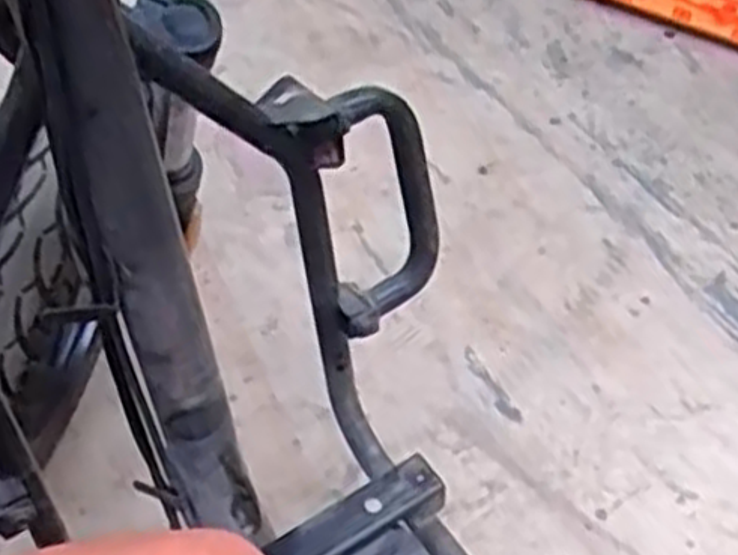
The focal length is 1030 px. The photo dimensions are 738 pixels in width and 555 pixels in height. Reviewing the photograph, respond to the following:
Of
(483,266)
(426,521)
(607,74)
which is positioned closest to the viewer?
(426,521)

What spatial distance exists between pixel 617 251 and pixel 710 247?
0.112 m

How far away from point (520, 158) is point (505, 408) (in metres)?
0.328

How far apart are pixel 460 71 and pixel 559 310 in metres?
0.384

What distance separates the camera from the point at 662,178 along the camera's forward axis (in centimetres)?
118.8

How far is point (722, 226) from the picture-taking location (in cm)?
115.6

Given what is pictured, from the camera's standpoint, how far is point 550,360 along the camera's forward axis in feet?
3.358

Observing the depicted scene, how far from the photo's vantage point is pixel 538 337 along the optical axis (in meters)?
1.036

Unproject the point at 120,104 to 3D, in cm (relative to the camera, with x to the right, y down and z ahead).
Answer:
(-11.3, -7.8, 46.2)

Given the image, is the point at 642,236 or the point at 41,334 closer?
the point at 41,334

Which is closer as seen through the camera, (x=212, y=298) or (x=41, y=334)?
(x=41, y=334)

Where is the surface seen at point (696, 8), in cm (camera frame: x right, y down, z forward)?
(43.8, -36.0, 137.1)

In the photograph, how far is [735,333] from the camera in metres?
1.061

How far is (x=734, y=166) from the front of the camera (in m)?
1.213

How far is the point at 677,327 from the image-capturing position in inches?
41.67

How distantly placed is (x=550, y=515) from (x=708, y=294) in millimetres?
320

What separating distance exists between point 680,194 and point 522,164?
181 millimetres

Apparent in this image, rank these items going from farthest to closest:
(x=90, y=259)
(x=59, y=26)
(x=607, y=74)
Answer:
1. (x=607, y=74)
2. (x=90, y=259)
3. (x=59, y=26)

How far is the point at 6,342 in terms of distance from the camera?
645 millimetres

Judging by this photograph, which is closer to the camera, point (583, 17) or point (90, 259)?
point (90, 259)

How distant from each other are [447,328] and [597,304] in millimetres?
158

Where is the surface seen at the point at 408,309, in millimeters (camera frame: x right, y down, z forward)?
(40, 32, 1066)

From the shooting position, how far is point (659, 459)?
96.5 cm
